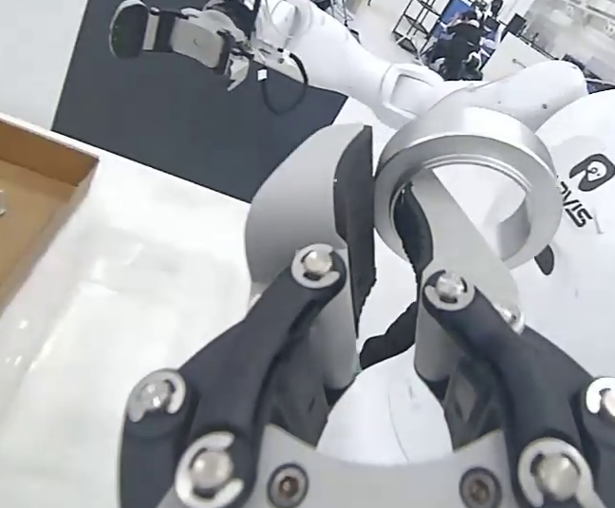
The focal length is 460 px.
How far away does the surface at 121,80 sit from the point where this was shot? No need to be exact.
Close to 1328 mm.

Checking: how far is the surface at 174,127 from my camera right now? No need to be exact.
Its depth is about 1426 mm.

What's the z-distance of the surface at 295,388 from the camera? No need to be exact.
88 mm from the camera.

Can you tell if the surface at 11,272 is more than 1000 mm away from the camera? Return a boolean.
false

Judging by depth only, is the surface at 24,248 nearer to the viewer than the surface at 400,371? Return a boolean.
false

